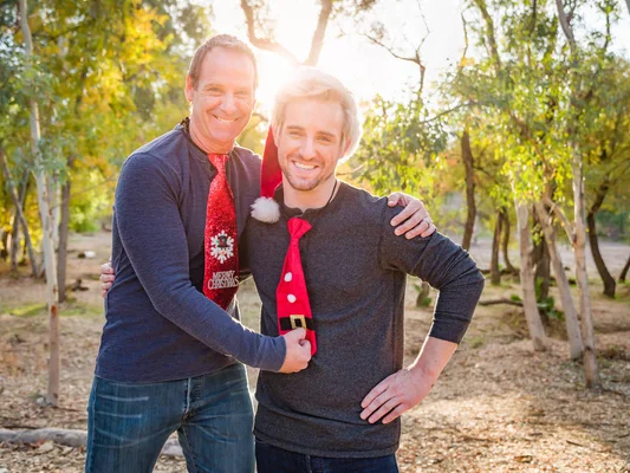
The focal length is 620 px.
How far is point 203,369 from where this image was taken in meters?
2.24

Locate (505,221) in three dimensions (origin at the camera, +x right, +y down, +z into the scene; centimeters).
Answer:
(776, -60, 2544)

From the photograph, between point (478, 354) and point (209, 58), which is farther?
point (478, 354)

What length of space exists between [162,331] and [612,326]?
48.1 feet

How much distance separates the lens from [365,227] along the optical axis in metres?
2.05

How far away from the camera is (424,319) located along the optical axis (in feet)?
52.1

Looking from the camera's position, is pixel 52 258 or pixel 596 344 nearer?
pixel 52 258

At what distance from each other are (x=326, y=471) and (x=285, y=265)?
2.27ft

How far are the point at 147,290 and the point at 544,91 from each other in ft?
18.4

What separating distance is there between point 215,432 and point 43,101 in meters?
5.30

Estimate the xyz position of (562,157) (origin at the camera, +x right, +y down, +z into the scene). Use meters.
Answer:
(2.78, -0.89, 7.04)

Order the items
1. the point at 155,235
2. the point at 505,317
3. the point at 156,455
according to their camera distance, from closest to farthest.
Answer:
the point at 155,235 < the point at 156,455 < the point at 505,317

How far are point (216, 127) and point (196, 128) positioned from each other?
0.08 metres

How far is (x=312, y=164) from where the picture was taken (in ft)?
6.86

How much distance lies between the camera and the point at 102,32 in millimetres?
7166

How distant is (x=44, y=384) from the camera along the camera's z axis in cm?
824

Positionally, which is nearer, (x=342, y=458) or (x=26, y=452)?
(x=342, y=458)

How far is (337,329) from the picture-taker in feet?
6.75

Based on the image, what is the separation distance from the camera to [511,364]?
1062cm

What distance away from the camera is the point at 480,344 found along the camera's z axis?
1288 centimetres

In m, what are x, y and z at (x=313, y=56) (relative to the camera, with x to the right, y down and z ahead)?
(-0.02, -2.41, 8.28)

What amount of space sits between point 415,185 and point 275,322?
15.5ft

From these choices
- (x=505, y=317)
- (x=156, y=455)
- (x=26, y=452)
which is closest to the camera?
(x=156, y=455)
